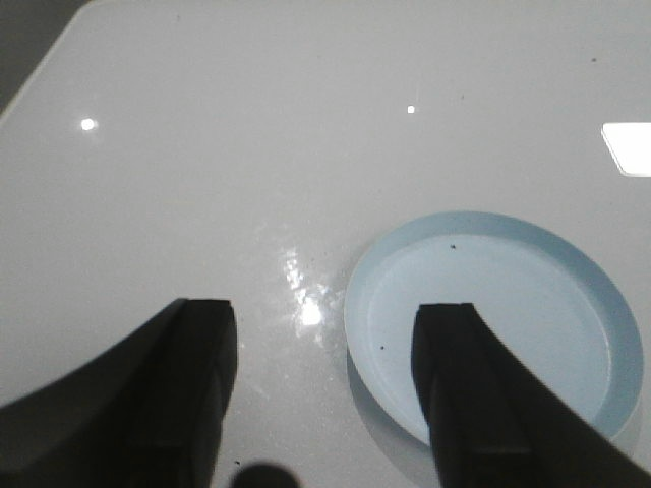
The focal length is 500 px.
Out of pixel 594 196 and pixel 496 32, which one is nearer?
pixel 594 196

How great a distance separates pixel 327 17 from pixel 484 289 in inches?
16.33

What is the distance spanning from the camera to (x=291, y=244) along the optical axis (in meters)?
0.393

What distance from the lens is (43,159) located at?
0.464 meters

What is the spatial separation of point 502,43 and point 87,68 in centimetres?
46.8

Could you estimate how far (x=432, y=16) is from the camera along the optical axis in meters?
0.616

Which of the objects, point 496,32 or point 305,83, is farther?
point 496,32

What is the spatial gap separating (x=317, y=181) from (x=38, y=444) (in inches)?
14.92

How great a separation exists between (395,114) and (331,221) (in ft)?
0.495

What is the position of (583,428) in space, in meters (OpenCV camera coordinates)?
(0.038, 0.031, 0.074)

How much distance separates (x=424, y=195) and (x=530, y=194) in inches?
3.46

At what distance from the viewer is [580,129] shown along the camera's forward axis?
1.544ft

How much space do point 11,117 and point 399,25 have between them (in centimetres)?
43.6

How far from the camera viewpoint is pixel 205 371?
9.0cm

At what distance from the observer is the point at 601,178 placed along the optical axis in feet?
1.409

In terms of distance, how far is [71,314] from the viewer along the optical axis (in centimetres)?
35.6

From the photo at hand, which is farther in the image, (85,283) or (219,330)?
(85,283)

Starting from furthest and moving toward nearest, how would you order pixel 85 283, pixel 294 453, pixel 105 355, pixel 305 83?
pixel 305 83, pixel 85 283, pixel 294 453, pixel 105 355

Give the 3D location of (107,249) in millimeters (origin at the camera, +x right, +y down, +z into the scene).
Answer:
(-172, 22, 394)

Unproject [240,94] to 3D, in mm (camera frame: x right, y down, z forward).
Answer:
(-90, -133, 523)

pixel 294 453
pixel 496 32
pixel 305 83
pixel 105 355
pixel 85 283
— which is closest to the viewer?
pixel 105 355

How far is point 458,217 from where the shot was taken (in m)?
0.400

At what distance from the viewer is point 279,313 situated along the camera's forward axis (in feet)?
1.157
